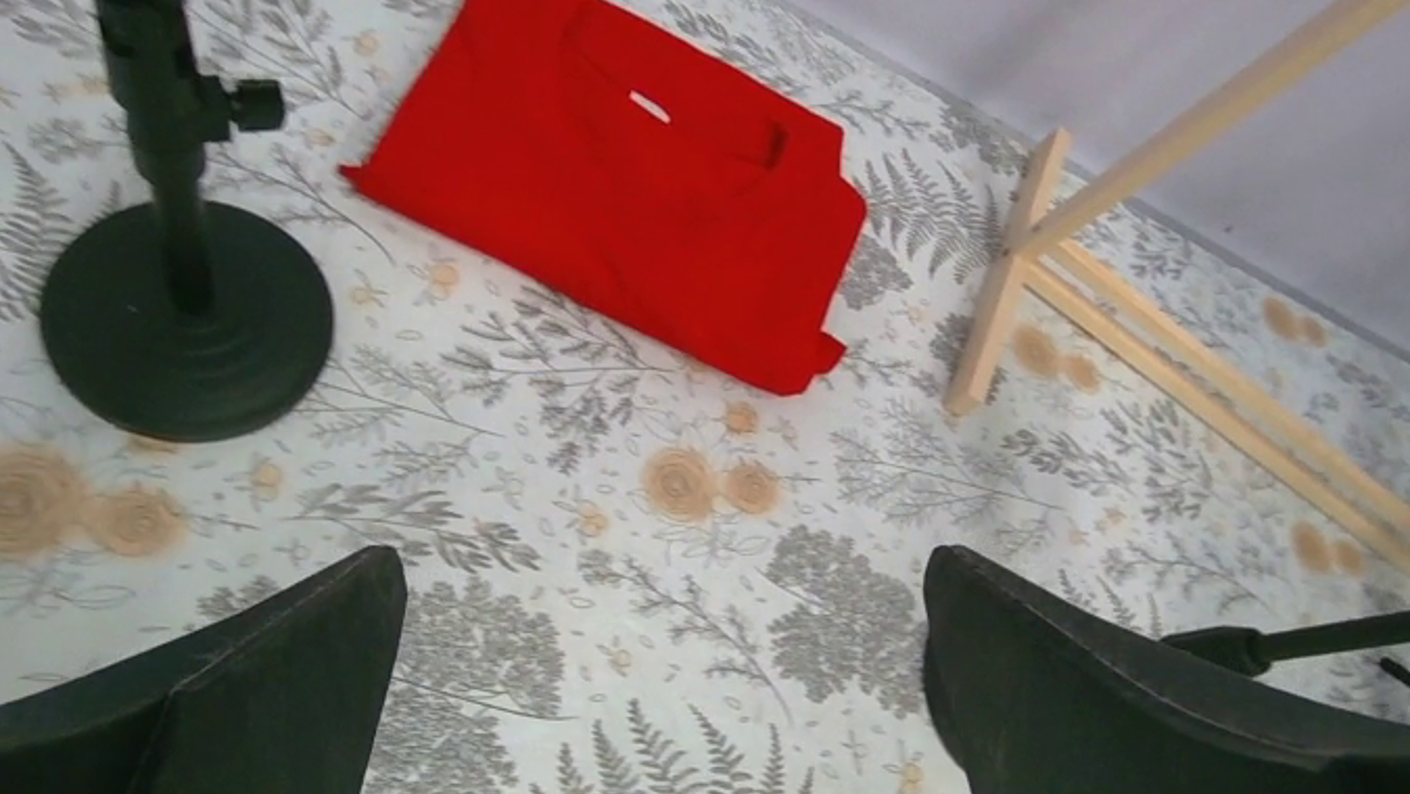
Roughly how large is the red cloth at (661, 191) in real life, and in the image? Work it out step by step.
Real size ≈ 24.5 cm
Endpoints: (429, 66), (835, 286)
Size in pixels = sqrt((835 - 429)^2 + (286 - 66)^2) = 462 px
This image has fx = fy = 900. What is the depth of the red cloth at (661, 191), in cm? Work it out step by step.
Depth = focal length * real size / size in pixels = 900 * 24.5 / 462 = 47.7 cm
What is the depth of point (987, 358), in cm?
54.6
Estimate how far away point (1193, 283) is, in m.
0.70
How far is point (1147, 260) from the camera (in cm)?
68.8
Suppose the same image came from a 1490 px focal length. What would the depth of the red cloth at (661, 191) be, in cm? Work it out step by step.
Depth = focal length * real size / size in pixels = 1490 * 24.5 / 462 = 79.0 cm
